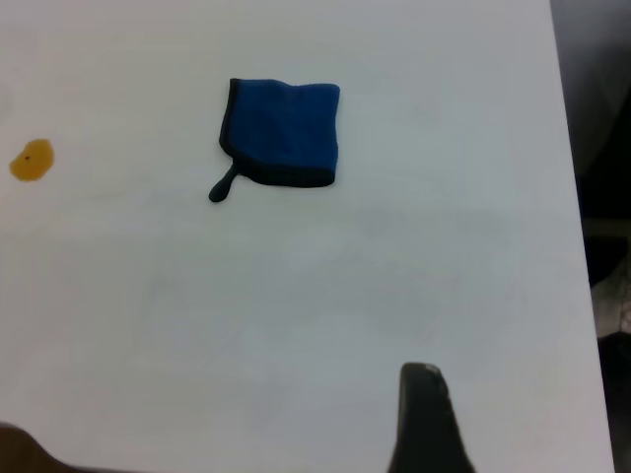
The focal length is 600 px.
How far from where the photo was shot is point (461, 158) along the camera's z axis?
1.899 feet

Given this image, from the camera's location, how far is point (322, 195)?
557 millimetres

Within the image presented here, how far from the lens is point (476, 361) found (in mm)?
479

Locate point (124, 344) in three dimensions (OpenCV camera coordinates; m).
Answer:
(-0.149, 0.083, 0.485)

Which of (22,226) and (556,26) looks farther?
(556,26)

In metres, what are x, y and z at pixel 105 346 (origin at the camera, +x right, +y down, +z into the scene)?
(-0.164, 0.084, 0.484)

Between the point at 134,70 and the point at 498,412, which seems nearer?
the point at 498,412

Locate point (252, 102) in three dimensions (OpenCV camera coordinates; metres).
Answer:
(-0.057, -0.139, 0.602)

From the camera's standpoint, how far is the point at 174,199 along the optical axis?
554 millimetres

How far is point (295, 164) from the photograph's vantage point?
0.563 metres

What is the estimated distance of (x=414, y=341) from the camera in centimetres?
48.7

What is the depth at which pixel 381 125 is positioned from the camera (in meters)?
0.599

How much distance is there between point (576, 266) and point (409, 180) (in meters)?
0.163

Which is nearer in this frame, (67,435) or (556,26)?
(67,435)

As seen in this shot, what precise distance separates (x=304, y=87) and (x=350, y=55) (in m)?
0.070

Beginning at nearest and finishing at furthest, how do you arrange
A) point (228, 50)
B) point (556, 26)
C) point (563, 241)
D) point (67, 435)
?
point (67, 435) → point (563, 241) → point (228, 50) → point (556, 26)

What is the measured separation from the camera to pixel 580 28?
816 mm

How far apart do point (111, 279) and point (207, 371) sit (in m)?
0.119

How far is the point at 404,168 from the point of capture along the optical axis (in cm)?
57.3

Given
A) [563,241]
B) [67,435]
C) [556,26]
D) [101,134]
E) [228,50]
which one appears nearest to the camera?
[67,435]

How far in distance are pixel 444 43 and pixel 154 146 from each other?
1.077ft

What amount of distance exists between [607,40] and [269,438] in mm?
704

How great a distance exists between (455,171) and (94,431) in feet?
1.256
